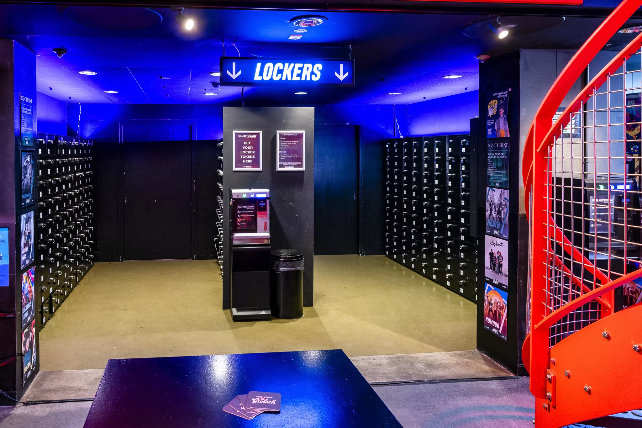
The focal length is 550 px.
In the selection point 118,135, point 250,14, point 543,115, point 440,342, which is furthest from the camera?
point 118,135

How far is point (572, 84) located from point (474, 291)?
5014 millimetres

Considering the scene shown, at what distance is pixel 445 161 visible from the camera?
7.48 metres

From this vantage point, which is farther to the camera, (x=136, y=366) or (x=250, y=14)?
(x=250, y=14)

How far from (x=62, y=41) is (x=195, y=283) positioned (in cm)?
428

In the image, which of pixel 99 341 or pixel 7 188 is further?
pixel 99 341

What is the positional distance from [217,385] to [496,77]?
3413 mm

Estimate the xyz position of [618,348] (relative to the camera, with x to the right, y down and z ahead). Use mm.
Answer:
(1018, 460, 1867)

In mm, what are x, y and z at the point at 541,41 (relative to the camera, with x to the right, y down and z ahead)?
(1639, -1279, 4051)

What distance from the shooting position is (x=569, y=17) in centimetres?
338

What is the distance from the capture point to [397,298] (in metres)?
6.93

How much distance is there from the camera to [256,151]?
6.16 meters

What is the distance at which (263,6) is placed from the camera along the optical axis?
3178 millimetres

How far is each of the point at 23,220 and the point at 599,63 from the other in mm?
4512

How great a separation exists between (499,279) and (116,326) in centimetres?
388

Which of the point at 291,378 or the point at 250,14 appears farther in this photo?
the point at 250,14

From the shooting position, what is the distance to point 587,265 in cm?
220

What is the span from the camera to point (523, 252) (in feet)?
14.0

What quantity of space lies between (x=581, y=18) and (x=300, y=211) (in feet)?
12.1

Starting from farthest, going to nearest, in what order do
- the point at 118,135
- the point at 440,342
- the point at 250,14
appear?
the point at 118,135 > the point at 440,342 > the point at 250,14

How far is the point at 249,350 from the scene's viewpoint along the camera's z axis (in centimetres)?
499

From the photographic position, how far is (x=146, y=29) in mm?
3744

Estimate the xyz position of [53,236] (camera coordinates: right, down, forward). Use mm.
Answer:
(-3107, 258, 6332)
